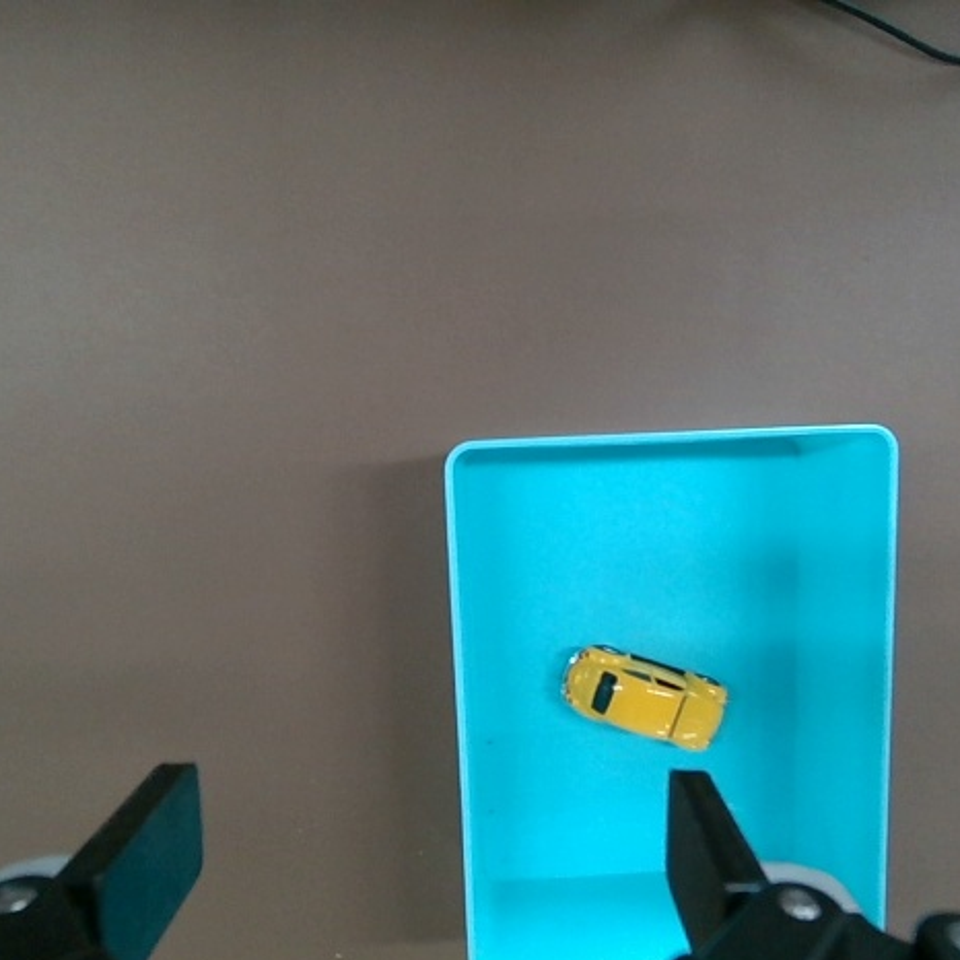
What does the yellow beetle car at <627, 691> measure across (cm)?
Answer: 4.6 centimetres
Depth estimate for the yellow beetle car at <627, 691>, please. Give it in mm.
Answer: 496 millimetres
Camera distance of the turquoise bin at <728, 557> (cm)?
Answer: 52.7 centimetres
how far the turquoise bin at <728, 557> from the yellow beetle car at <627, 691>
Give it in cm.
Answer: 11.3 centimetres
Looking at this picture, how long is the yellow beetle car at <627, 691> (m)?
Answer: 0.103 metres
